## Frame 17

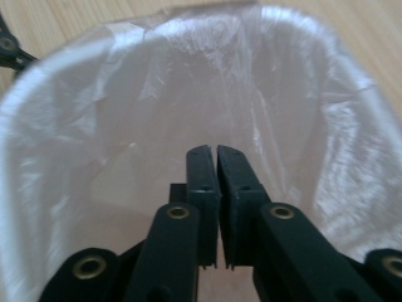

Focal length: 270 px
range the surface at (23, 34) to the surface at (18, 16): 0.8 in
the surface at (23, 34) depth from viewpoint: 10.1 in
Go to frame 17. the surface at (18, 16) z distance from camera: 10.2 in
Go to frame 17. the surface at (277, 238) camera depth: 2.4 in
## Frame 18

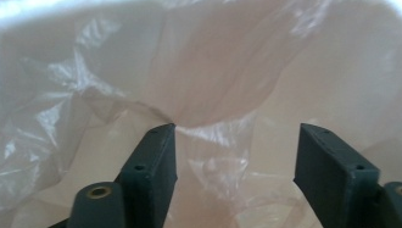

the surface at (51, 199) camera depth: 8.0 in
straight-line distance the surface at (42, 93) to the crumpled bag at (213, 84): 5.3 in
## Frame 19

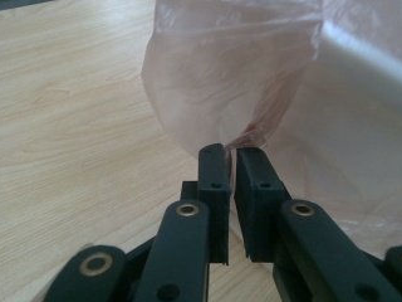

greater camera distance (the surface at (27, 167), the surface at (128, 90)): The surface at (128, 90)
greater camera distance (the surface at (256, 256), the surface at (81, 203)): The surface at (81, 203)
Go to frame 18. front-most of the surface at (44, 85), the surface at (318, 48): The surface at (44, 85)
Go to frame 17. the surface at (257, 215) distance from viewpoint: 2.9 in
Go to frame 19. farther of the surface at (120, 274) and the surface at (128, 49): The surface at (128, 49)
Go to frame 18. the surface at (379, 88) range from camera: 10.4 in
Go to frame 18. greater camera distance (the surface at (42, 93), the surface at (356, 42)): The surface at (356, 42)
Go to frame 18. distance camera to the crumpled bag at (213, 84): 9.0 in
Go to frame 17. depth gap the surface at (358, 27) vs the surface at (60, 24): 2.1 in
